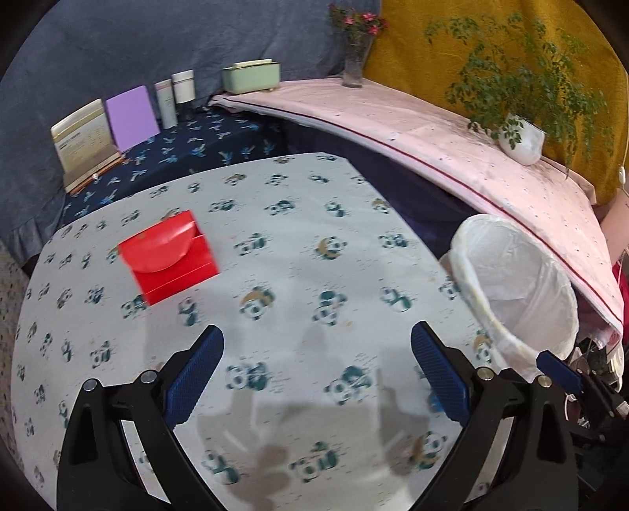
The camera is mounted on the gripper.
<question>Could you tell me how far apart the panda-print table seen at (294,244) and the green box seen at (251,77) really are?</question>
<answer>73.5 cm</answer>
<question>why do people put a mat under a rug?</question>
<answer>It keeps the rug from slipping and adds some cushioning.</answer>
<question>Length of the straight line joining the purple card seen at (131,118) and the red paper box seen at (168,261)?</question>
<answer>75.7 cm</answer>
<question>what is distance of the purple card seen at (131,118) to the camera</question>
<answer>54.6 cm</answer>
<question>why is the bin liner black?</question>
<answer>It isn't, the liner is white</answer>
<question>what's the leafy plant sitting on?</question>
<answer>It's in a white pot on the surface with the pink cloth.</answer>
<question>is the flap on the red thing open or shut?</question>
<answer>Shut, folded down</answer>
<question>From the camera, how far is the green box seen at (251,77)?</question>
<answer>64.7 cm</answer>
